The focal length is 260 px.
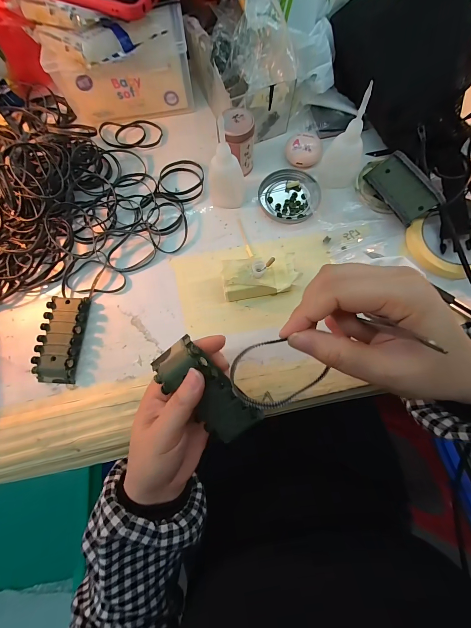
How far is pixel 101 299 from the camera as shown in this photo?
32.2cm

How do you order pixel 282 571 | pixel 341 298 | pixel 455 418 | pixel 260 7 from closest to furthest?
pixel 341 298
pixel 455 418
pixel 260 7
pixel 282 571

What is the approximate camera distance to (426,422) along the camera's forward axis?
7.88 inches

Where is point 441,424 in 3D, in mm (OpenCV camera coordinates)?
(149, 80, 192)

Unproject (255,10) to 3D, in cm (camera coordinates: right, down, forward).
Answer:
(2.3, -36.1, 31.5)

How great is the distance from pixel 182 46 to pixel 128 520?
519 millimetres

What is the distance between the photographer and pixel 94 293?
1.059 ft

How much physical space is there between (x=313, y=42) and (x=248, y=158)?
163mm

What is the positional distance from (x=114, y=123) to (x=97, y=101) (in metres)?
0.034

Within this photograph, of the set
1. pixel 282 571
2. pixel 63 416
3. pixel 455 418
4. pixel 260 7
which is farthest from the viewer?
pixel 282 571

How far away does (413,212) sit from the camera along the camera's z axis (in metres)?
0.304

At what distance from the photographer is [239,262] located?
291 mm

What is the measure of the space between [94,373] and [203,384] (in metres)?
0.165

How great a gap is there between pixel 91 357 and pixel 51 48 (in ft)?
1.239

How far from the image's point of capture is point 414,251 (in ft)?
1.039

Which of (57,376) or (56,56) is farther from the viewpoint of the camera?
(56,56)

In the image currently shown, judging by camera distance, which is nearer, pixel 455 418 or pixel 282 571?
pixel 455 418

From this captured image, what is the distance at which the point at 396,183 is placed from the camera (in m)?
0.319

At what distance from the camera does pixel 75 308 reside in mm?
304

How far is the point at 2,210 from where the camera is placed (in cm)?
31.1

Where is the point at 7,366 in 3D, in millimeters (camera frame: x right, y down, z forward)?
(-260, 59, 302)

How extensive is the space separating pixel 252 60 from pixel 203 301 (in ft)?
0.987
